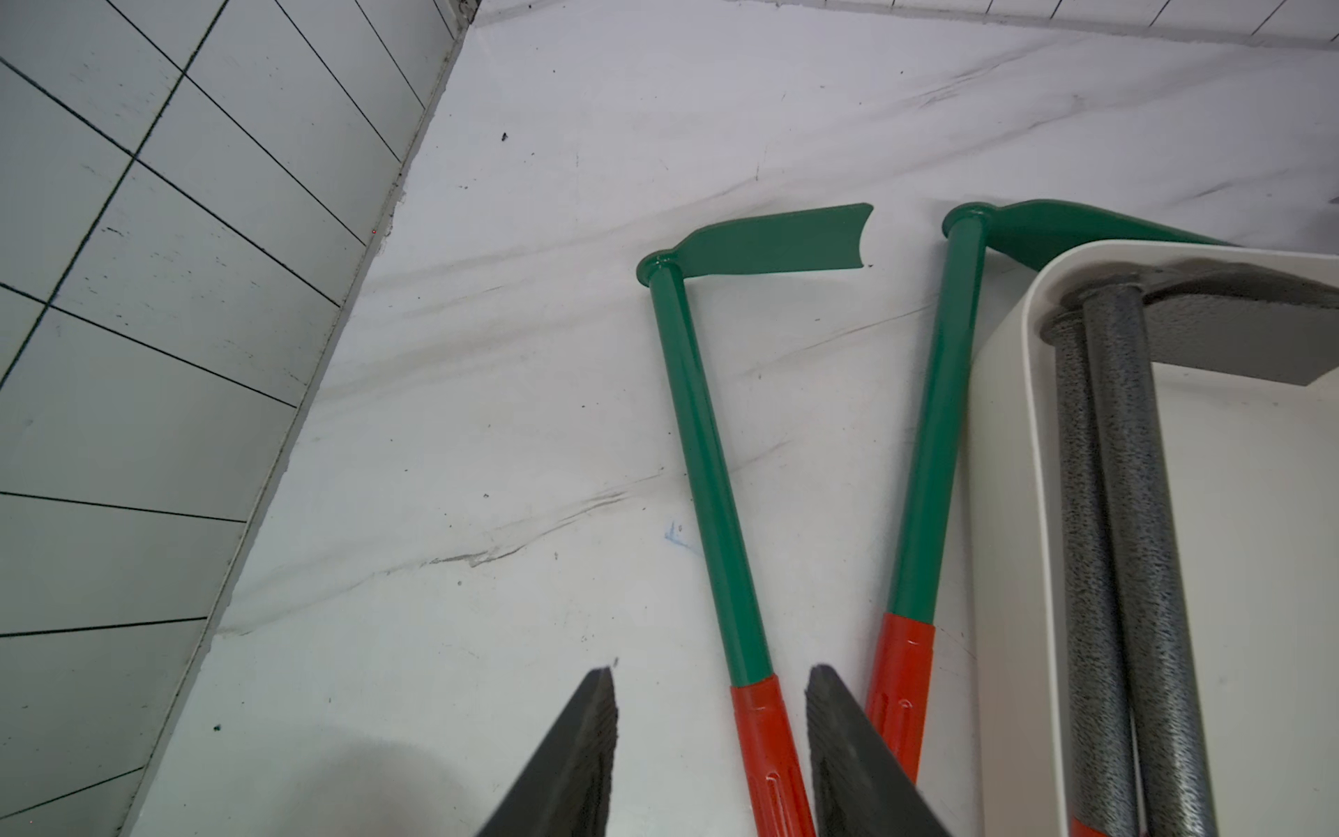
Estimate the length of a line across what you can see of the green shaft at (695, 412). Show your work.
Real size: about 22.1 cm
Opposite edges: (663, 262), (753, 683)
Size in the image = sqrt((753 - 663)^2 + (683 - 262)^2) = 431 px
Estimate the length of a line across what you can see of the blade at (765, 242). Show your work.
Real size: about 11.7 cm
Opposite edges: (659, 251), (860, 235)
Size in the image = sqrt((860 - 659)^2 + (251 - 235)^2) = 202 px
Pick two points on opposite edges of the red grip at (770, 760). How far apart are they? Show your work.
Real size: about 2.4 cm
Opposite edges: (744, 766), (796, 755)
Size in the image = sqrt((796 - 744)^2 + (766 - 755)^2) = 53 px
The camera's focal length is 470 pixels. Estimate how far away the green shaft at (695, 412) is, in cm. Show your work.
Distance = focal length * real size / size in the image = 470 * 22.1 / 431 = 24.1 cm
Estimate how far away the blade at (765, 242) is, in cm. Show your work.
Distance = focal length * real size / size in the image = 470 * 11.7 / 202 = 27.2 cm
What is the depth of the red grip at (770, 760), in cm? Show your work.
Distance = focal length * real size / size in the image = 470 * 2.4 / 53 = 21.3 cm
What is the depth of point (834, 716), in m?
0.077
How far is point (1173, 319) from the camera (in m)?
0.240
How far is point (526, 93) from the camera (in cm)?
36.2
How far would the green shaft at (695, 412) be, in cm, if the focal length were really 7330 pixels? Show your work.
Distance = focal length * real size / size in the image = 7330 * 22.1 / 431 = 375.9 cm
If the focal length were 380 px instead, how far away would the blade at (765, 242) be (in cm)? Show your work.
Distance = focal length * real size / size in the image = 380 * 11.7 / 202 = 22.0 cm
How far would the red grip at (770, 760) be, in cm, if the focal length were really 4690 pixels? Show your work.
Distance = focal length * real size / size in the image = 4690 * 2.4 / 53 = 212.4 cm
